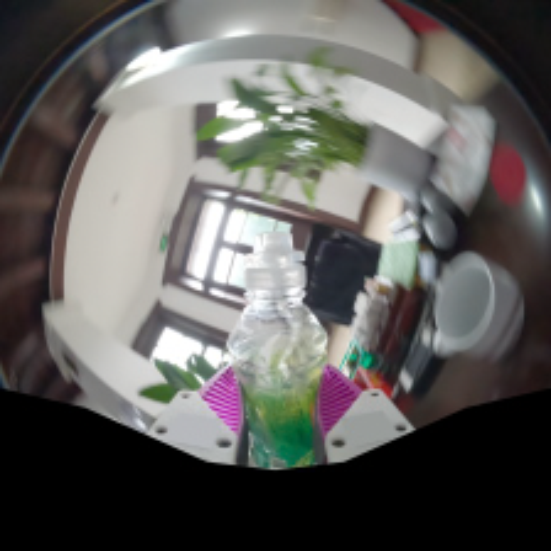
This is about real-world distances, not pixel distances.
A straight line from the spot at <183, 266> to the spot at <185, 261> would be 0.11 m long.
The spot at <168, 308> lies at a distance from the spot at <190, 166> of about 2.77 m.
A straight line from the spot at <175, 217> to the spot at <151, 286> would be 1.40 m long.
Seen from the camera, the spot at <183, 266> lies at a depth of 3.83 m.
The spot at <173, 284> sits 3.70 m from the camera.
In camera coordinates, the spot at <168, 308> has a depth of 3.80 m.
